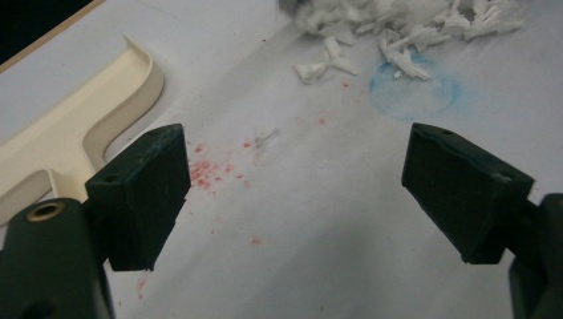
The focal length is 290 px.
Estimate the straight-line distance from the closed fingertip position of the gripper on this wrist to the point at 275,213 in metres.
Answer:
0.048

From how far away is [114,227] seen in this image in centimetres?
7.0

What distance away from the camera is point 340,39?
0.645 feet

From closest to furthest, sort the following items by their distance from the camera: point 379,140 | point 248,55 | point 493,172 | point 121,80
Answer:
point 493,172 → point 379,140 → point 248,55 → point 121,80

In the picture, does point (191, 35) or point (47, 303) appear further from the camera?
point (191, 35)

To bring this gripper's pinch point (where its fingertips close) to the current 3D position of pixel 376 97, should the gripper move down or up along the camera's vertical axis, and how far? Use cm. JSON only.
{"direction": "up", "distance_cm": 3.1}

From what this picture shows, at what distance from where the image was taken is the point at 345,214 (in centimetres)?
13.3

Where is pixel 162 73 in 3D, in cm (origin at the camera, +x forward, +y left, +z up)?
(22.6, 9.4, 6.8)

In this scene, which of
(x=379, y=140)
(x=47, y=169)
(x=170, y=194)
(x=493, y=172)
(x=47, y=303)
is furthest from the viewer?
(x=47, y=169)

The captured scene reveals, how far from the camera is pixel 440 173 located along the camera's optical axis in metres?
0.084

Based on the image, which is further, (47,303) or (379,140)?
(379,140)

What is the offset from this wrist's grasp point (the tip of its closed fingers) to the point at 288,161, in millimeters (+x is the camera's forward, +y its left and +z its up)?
(50, 1, -6)

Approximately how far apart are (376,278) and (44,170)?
20.1cm

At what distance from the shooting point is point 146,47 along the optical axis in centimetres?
26.9

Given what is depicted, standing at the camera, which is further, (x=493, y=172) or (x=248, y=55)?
(x=248, y=55)

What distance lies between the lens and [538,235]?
2.39 inches

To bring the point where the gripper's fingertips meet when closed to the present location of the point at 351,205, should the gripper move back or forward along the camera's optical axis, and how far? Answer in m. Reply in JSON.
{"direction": "forward", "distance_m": 0.027}

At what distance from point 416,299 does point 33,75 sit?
1.306 ft

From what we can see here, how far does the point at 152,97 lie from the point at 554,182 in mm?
234

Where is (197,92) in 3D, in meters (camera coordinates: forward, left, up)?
(0.210, 0.062, 0.049)

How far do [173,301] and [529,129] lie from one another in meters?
0.182

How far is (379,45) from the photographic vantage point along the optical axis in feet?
0.601

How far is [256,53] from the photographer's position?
21.5 cm

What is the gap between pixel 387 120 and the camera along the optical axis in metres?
0.154

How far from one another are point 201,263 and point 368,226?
0.081 metres

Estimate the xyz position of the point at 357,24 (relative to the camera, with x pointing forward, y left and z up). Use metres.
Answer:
(0.198, -0.053, 0.093)

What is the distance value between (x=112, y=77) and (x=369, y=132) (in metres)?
0.226
